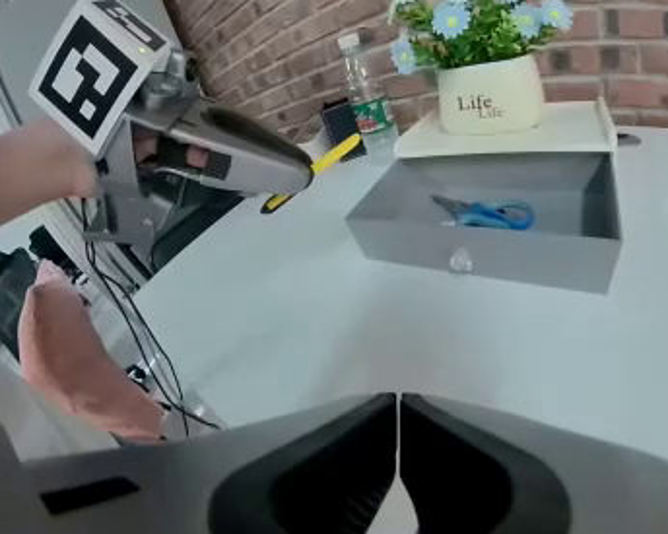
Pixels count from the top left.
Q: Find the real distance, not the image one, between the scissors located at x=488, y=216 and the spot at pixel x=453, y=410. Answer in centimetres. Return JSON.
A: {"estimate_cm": 20.8}
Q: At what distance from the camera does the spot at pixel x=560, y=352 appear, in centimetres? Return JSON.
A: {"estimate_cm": 16.8}
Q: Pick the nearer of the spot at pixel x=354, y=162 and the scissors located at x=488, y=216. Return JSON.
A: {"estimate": "scissors located at x=488, y=216"}
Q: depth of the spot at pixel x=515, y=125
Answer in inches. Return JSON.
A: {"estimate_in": 10.3}
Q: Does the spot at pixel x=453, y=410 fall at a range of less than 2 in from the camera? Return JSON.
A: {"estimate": false}
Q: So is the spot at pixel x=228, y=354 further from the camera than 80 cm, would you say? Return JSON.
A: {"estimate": false}
